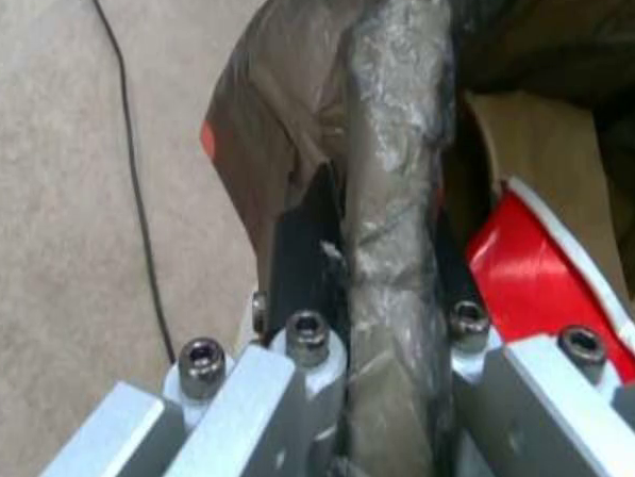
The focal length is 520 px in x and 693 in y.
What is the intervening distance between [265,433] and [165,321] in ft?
1.572

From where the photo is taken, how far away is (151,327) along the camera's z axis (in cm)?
53.0

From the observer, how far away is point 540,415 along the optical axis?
0.279 ft

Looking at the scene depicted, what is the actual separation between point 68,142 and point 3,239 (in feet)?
0.386

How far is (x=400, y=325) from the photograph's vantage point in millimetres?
104

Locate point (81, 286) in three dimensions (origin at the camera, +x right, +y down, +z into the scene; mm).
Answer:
(-252, 39, 545)

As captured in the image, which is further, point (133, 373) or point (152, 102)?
point (152, 102)

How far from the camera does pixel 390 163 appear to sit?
4.40 inches

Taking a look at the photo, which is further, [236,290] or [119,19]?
[119,19]

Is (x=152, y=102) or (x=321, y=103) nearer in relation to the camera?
(x=321, y=103)

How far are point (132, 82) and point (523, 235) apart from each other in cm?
57.5

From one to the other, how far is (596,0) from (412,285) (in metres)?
0.172

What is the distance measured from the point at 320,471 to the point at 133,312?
1.560 ft

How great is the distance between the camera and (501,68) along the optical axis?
247mm

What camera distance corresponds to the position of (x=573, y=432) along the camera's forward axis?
0.079 m

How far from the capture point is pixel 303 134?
0.499ft

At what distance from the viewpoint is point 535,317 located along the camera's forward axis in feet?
0.728

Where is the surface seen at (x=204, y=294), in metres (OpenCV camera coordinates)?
(-0.119, 0.044, 0.550)

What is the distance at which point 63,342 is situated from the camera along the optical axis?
517 millimetres

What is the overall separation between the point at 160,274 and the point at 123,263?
0.138 ft

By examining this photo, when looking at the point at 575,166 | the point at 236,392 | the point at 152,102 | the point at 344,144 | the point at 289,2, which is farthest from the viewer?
the point at 152,102

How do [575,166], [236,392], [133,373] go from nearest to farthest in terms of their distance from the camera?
[236,392] → [575,166] → [133,373]

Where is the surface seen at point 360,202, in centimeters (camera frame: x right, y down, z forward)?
(0.9, -0.6, 11.2)
